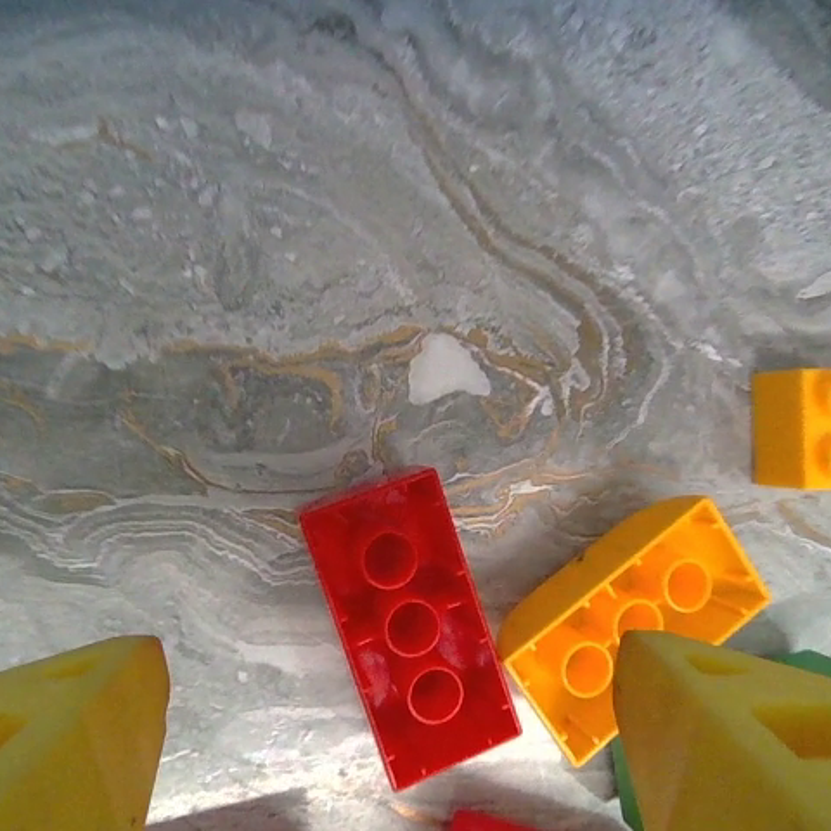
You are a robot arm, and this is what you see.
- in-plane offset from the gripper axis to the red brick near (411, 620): 0.5 cm to the right and 3.5 cm down
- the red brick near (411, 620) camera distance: 15.3 cm
